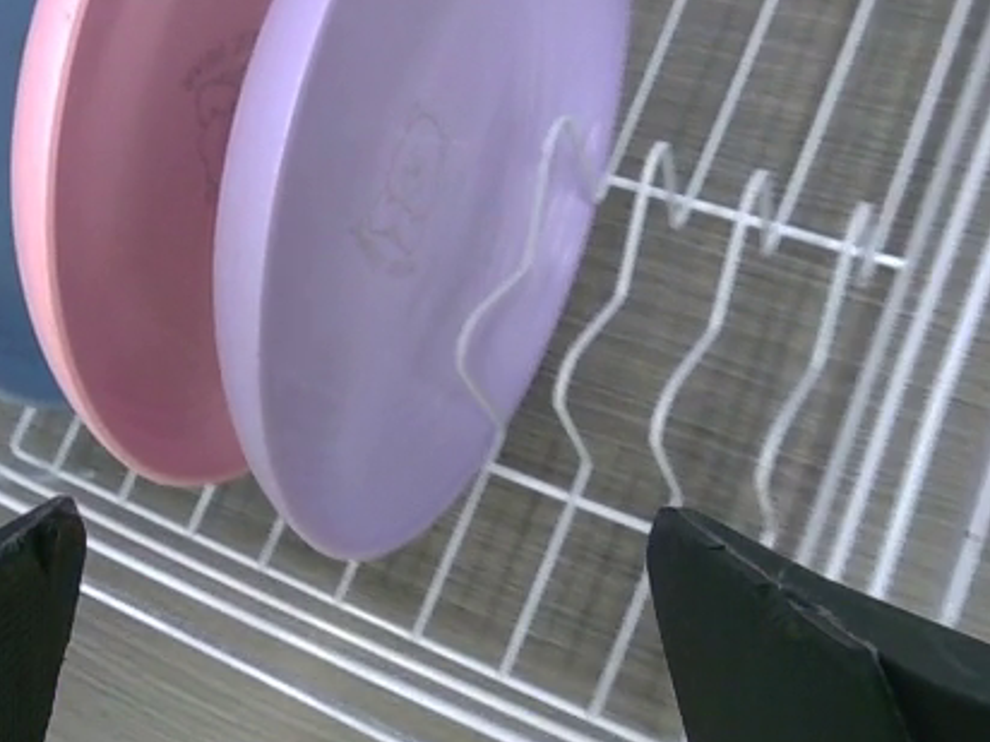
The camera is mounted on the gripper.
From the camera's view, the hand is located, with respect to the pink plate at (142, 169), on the right.
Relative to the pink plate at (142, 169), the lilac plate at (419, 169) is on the right in the image.
